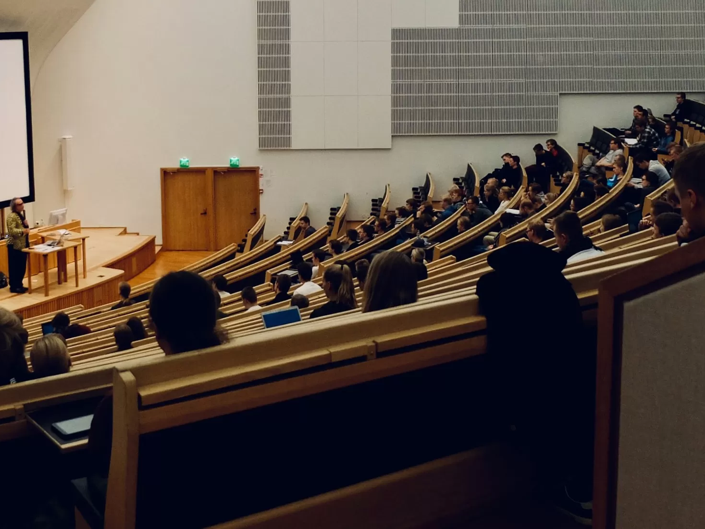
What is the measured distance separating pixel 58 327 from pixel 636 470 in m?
5.95

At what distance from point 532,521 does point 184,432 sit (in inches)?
36.7

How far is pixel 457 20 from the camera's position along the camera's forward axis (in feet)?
51.2

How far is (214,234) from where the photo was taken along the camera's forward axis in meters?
16.1

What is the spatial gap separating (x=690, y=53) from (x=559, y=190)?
4.90m

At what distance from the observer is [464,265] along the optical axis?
6.47 m

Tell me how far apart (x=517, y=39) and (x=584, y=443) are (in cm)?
1354

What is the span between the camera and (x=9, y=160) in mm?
13768

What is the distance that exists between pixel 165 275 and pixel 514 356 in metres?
0.88

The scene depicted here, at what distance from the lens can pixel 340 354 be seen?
247cm

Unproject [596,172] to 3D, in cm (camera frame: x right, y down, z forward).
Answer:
(258, -98, 1172)

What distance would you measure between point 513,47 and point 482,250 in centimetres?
764

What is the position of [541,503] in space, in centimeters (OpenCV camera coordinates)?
(48, 61, 282)

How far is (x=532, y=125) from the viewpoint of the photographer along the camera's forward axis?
15.9 metres

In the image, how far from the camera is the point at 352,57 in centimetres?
1555

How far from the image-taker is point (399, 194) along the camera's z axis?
1592cm

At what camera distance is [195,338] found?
2.45 m

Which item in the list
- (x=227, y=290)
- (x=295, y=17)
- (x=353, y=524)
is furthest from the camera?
(x=295, y=17)

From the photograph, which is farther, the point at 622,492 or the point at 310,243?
the point at 310,243

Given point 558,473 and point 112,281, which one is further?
point 112,281

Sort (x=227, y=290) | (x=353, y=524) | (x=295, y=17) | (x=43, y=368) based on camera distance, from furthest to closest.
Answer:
(x=295, y=17) → (x=227, y=290) → (x=43, y=368) → (x=353, y=524)

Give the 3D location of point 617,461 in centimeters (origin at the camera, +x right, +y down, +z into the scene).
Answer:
(49, 37, 206)

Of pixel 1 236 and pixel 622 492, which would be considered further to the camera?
pixel 1 236
